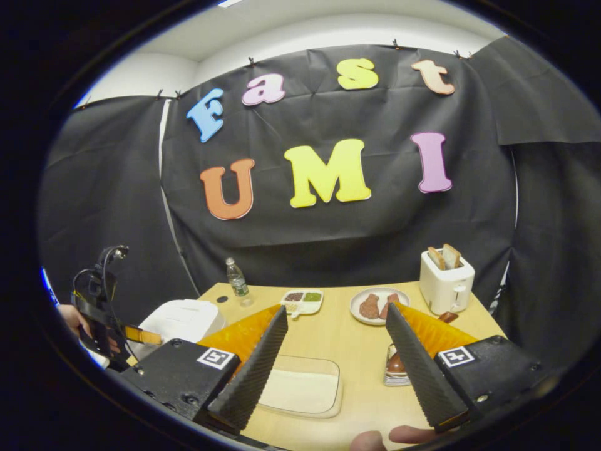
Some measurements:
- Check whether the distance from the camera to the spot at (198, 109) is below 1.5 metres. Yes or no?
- Yes.
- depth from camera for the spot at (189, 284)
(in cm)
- I'd estimate 102.7 centimetres.
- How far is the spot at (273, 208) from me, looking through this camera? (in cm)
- Its depth is about 93.6 centimetres.
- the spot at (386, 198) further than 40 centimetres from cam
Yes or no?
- Yes.
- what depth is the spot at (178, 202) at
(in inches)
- Maybe 38.5 inches.
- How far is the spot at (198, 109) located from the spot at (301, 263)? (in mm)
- approx 1176 millimetres
